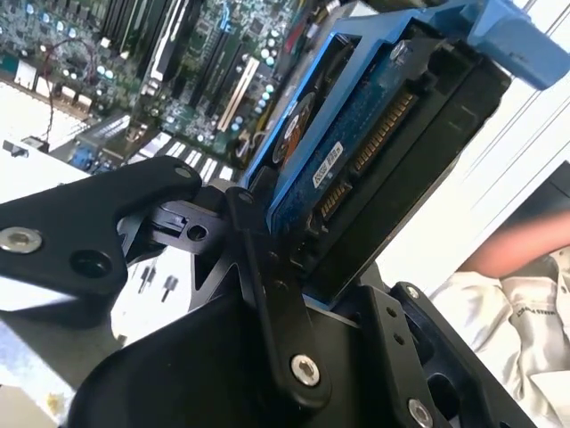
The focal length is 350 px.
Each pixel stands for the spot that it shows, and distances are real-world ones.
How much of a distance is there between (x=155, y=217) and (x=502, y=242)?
0.654 m

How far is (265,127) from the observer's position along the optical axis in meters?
0.402

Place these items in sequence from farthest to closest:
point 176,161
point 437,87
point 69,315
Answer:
point 176,161
point 437,87
point 69,315

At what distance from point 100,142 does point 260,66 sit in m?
0.179

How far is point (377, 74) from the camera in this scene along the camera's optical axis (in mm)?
100

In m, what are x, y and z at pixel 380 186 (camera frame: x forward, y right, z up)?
(0.092, 0.025, 0.007)

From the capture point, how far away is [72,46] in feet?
1.205

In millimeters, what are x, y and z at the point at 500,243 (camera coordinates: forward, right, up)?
(597, 368, -52)

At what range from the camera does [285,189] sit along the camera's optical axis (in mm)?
122

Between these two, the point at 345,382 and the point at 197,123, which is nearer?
the point at 345,382

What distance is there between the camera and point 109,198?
83 millimetres

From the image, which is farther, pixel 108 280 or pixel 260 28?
pixel 260 28

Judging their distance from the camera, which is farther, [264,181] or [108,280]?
[264,181]

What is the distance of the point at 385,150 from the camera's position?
9.0 cm

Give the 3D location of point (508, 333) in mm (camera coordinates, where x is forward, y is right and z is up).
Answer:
(523, 335, -179)

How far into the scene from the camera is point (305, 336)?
0.071m

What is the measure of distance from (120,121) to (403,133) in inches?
14.26

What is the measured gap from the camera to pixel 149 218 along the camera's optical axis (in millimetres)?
100

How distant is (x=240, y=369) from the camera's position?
6.7 centimetres

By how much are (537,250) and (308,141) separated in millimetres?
691

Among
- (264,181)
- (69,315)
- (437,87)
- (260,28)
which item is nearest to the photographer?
(69,315)

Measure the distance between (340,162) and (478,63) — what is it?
0.130ft

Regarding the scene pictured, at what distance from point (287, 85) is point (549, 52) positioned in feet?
1.086
